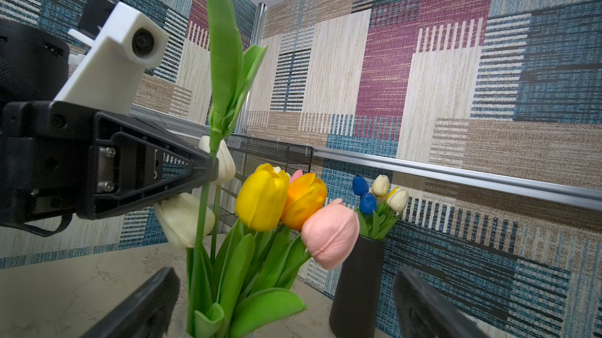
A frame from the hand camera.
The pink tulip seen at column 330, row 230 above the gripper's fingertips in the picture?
Yes.

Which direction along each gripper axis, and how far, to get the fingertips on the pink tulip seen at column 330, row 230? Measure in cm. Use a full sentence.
Measured from the fingertips in the tool frame, the pink tulip seen at column 330, row 230 lies 3 centimeters to the right, 3 centimeters down and 6 centimeters forward.

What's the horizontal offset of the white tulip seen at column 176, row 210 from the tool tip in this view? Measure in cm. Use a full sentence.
The side-to-side move that centers the gripper on the white tulip seen at column 176, row 210 is 8 centimeters to the left.

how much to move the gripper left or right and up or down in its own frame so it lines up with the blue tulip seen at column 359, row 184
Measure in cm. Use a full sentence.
The in-plane displacement from the gripper axis to the blue tulip seen at column 359, row 184 amounts to 17 centimeters to the right and 19 centimeters down.

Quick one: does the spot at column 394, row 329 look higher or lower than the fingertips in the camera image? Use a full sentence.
In the camera image, the spot at column 394, row 329 appears lower than the fingertips.

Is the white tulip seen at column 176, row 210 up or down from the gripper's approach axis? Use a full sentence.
For pointing at the white tulip seen at column 176, row 210, the required vertical shift in the gripper frame is down.

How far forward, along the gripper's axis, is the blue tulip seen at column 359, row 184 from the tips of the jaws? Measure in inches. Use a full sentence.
In the gripper's forward direction, the gap from the tips to the blue tulip seen at column 359, row 184 measures 14 inches.

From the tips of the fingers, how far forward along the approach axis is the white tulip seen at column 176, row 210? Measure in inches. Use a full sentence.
To be level with the white tulip seen at column 176, row 210, the gripper must still advance 3 inches.

